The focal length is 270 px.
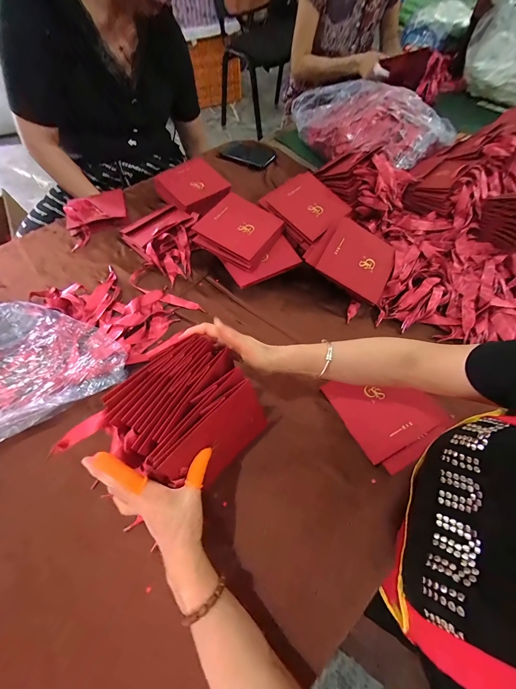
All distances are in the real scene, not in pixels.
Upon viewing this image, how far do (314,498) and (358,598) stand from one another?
12.8 centimetres

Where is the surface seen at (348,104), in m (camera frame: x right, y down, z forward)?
(0.264, -0.703, 0.794)

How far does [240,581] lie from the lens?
334 millimetres

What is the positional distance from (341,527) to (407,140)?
888mm

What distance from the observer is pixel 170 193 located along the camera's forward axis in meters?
0.661

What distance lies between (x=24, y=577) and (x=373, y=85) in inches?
52.74

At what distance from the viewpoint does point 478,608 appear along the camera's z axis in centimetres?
18.3

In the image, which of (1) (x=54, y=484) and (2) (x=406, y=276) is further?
(2) (x=406, y=276)

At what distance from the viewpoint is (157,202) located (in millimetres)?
719

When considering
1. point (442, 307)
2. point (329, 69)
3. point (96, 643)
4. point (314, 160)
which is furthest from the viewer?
point (329, 69)

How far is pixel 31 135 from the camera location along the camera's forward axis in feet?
2.201

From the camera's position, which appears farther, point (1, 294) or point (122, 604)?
point (1, 294)

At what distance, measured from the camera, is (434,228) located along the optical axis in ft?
1.969

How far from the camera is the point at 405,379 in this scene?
0.357 meters

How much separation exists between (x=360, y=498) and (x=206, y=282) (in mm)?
485

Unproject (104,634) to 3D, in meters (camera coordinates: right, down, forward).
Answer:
(-0.189, 0.357, 0.334)

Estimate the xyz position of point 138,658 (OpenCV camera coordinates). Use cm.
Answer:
(-14.5, 38.3, 33.0)

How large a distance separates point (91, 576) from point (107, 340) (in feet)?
1.106

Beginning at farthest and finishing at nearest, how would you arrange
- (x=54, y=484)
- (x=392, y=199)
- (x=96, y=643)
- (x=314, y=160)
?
(x=314, y=160) → (x=392, y=199) → (x=54, y=484) → (x=96, y=643)

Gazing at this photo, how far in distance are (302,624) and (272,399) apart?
11.55 inches

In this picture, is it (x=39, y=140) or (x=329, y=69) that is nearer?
(x=39, y=140)

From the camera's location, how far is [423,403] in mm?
437

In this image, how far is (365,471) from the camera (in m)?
0.408
